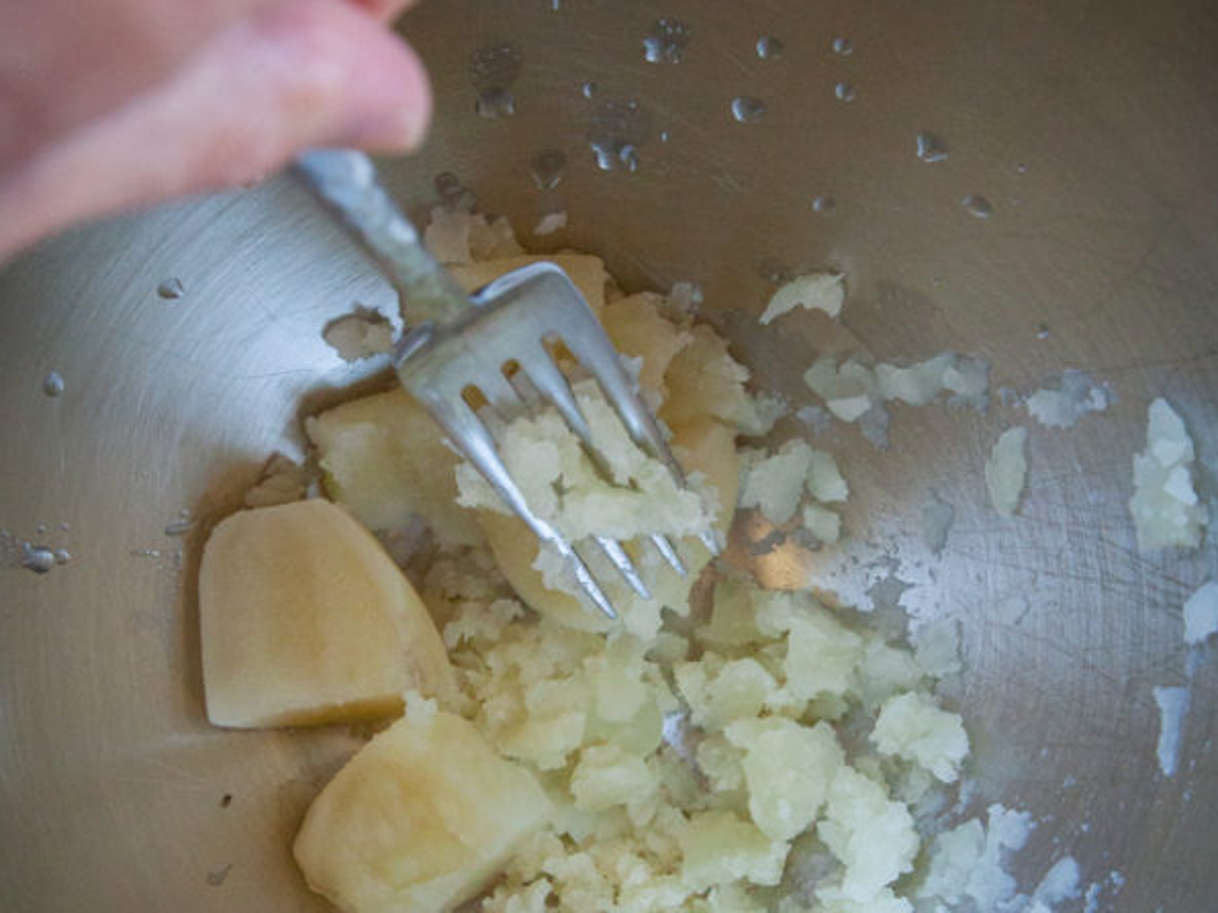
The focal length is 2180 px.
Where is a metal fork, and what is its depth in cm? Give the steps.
Position in the image: (495, 352)
Opposite edges: (323, 152), (679, 572)
Apparent size = √((679 − 323)² + (572 − 152)²) = 551 px
True size ≈ 8.3 cm
Depth = focal length × true size ÷ apparent size = 2180 × 8.3 ÷ 551 = 32.8 cm
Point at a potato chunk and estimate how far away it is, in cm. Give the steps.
Position in the image: (309, 621)
Opposite edges: (203, 562), (448, 695)
Apparent size = √((448 − 203)² + (695 − 562)²) = 279 px
True size ≈ 4.6 cm
Depth = focal length × true size ÷ apparent size = 2180 × 4.6 ÷ 279 = 35.9 cm
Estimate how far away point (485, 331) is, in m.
0.327
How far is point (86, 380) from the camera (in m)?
0.344
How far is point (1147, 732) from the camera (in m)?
0.344
